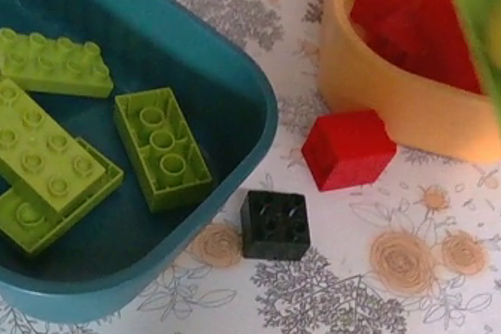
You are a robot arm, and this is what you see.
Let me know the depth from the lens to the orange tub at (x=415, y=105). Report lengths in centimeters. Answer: 32.6 centimeters
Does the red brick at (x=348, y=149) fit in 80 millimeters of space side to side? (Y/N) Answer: Y
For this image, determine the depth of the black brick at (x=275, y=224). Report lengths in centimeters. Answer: 29.7 centimeters
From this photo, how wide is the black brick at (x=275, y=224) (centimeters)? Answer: 3.5 centimeters
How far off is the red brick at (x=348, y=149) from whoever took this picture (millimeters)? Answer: 320 millimeters
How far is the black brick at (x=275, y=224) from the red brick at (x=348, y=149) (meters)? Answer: 0.063 meters
